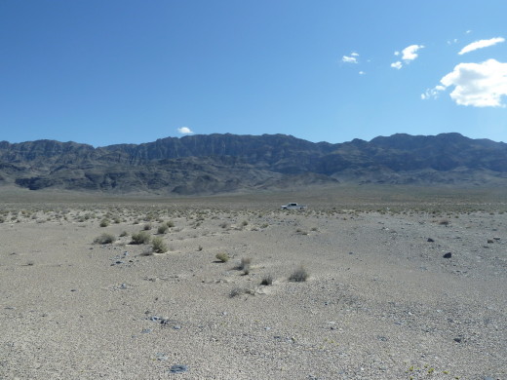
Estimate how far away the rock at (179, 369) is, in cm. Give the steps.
Edges: (169, 368), (187, 368)
Real size ≈ 26.9 cm
Size in pixels = 187 - 169 = 18 px
Focal length ≈ 420 px
Distance = focal length · real size / size in pixels = 420 · 26.9 / 18 = 627.7 cm
